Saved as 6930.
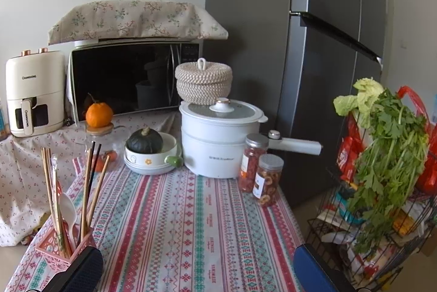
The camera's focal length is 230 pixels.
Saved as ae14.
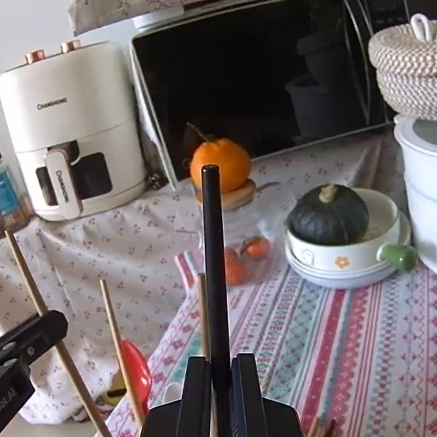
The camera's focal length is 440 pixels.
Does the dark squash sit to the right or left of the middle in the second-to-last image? left
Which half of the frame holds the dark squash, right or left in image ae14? right
